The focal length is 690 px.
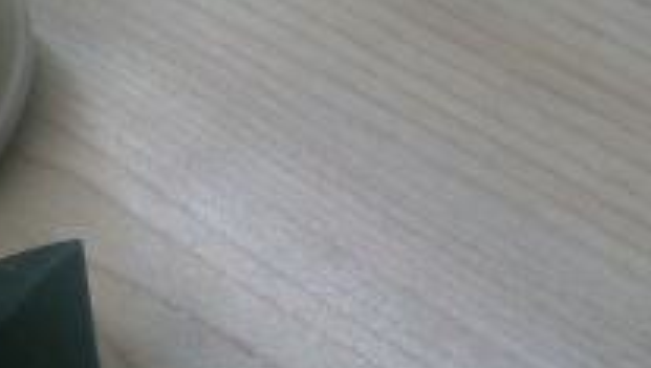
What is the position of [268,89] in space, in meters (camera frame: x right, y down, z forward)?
(-0.014, -0.024, 0.178)

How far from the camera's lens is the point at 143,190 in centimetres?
16.6

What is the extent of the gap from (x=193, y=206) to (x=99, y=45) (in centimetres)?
5.8

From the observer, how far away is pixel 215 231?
15.9 centimetres

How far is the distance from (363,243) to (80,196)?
0.068 m

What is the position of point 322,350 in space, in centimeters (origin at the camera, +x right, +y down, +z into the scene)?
(-0.1, 3.5, 14.3)

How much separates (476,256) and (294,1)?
0.089 m

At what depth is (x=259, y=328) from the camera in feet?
0.480

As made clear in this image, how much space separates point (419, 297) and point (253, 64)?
0.077 meters

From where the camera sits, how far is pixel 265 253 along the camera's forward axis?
0.155m

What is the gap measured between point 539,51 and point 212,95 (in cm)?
8.6

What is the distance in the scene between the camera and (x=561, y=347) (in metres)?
0.140

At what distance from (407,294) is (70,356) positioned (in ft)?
0.236

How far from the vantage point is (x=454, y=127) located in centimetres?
16.9

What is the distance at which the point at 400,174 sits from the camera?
0.163 meters

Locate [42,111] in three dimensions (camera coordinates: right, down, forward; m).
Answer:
(-0.072, -0.018, 0.180)

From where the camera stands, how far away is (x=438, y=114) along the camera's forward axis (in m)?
0.171

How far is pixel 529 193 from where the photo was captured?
0.158 meters
